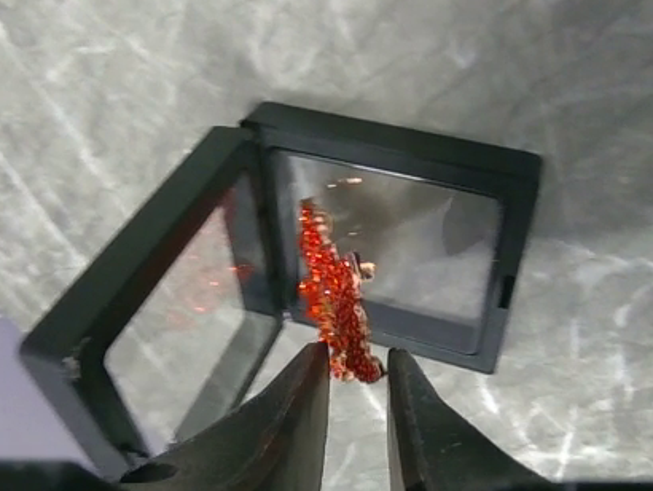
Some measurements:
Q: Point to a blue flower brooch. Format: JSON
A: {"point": null}
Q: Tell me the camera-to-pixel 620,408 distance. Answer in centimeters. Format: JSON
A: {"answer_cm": 17.7}
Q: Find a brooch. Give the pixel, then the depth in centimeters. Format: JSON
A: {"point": [328, 279], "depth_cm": 15.0}
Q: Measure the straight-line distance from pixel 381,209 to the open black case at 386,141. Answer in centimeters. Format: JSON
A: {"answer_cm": 2.3}
